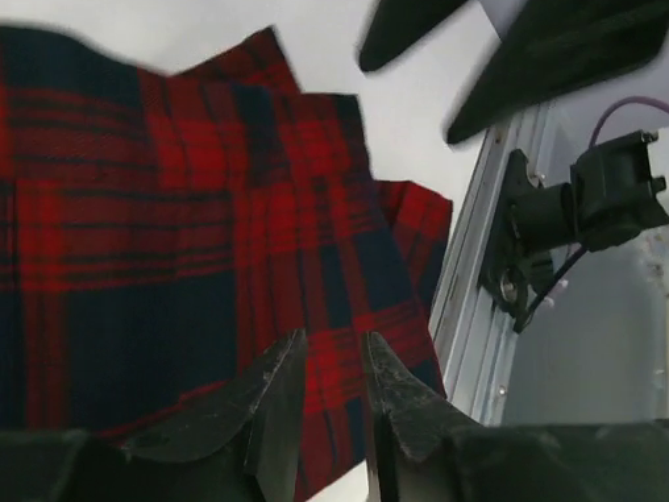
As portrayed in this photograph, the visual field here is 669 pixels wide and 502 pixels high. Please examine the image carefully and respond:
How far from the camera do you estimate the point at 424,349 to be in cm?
29.2

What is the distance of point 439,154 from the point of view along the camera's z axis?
1.538 feet

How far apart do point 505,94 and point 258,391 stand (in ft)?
0.41

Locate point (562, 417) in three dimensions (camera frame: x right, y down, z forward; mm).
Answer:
(240, 174, 521)

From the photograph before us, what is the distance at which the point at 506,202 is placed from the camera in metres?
0.52

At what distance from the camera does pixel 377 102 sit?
1.359 feet

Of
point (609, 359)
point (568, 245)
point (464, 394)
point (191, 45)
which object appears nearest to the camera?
point (191, 45)

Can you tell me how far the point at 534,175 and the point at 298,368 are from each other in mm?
539

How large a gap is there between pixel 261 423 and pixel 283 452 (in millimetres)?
35

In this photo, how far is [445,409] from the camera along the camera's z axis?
8.5cm

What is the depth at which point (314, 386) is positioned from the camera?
0.25 metres

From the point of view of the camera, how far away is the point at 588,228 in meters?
0.46

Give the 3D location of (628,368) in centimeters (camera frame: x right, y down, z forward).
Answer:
(42.1, 16.7, 70.6)

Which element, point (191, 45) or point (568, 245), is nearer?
point (191, 45)

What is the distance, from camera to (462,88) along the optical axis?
53.8 cm

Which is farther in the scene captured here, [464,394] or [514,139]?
[514,139]

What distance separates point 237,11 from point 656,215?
362 millimetres

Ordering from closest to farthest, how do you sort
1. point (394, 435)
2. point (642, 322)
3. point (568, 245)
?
point (394, 435) → point (568, 245) → point (642, 322)

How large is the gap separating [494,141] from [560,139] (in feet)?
0.72

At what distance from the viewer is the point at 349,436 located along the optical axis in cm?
25.9

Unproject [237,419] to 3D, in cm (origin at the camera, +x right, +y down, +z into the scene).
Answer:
(-1.6, 2.7, 8.1)

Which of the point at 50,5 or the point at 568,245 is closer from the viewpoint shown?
the point at 50,5

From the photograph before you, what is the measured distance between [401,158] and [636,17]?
10.39 inches
